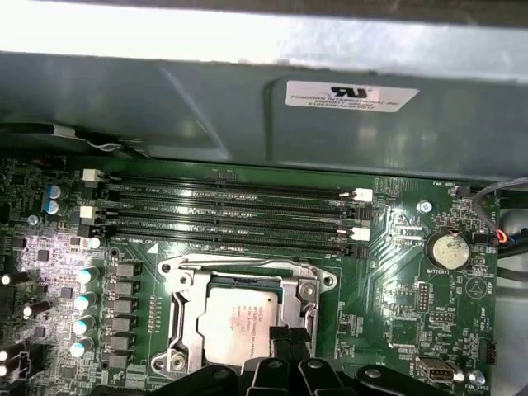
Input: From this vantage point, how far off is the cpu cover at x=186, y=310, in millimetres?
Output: about 183 millimetres
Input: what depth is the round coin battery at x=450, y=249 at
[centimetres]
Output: about 18.0 centimetres
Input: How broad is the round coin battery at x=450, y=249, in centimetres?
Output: about 2.2 centimetres
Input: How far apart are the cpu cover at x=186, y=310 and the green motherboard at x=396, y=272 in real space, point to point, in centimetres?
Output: about 12.2 centimetres
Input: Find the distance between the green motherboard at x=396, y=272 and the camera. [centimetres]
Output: about 18.7 centimetres
